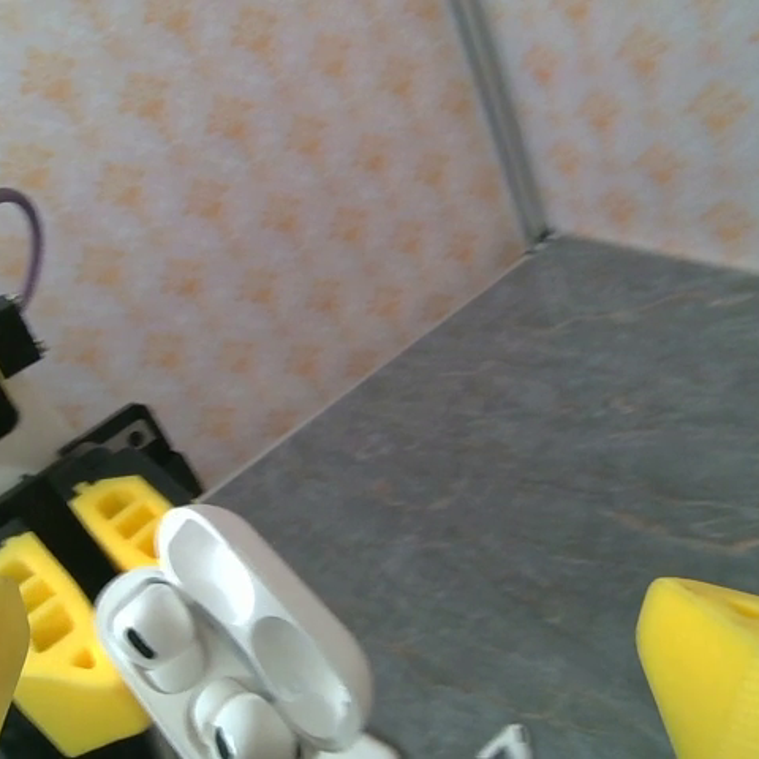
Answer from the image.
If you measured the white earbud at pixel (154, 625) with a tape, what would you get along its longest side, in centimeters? about 2.2 cm
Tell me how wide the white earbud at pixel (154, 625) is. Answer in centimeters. about 1.5 cm
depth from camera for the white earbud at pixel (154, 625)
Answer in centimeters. about 12.6 cm
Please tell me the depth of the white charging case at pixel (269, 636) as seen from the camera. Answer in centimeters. about 12.6 cm
